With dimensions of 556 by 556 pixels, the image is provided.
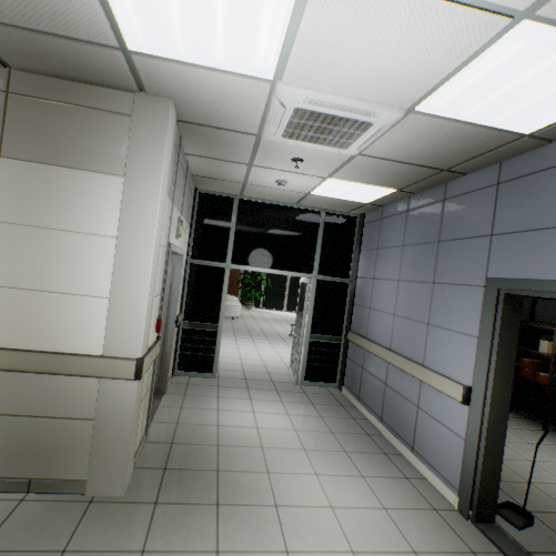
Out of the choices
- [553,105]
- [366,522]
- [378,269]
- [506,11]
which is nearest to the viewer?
[506,11]

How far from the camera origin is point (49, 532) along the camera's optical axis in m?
2.46

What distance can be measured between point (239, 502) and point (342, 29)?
138 inches

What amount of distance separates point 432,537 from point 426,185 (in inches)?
143

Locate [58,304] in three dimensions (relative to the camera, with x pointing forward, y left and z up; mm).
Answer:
(2822, 1762, -213)

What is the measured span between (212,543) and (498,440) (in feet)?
8.36

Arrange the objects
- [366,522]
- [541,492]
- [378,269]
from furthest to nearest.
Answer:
[378,269] > [541,492] > [366,522]

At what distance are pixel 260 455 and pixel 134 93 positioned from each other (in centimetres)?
369

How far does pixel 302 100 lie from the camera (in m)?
2.55

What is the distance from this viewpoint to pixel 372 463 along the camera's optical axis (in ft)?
13.2

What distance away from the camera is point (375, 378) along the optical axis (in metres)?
5.31

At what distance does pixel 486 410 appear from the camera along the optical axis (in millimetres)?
3175

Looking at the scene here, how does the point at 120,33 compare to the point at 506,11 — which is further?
the point at 120,33

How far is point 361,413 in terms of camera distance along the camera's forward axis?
554 cm

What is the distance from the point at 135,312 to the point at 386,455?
11.0ft

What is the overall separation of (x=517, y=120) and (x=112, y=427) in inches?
153

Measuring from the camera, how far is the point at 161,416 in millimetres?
4503

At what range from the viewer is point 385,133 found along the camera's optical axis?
306 cm

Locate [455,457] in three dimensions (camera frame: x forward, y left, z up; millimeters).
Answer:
(3491, -1726, -1752)

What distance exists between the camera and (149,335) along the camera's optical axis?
3.19m

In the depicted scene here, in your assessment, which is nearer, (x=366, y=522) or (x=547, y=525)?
(x=366, y=522)

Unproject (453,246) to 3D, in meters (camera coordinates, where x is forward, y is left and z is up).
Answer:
(3.91, -1.91, 0.34)

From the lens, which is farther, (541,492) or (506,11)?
(541,492)
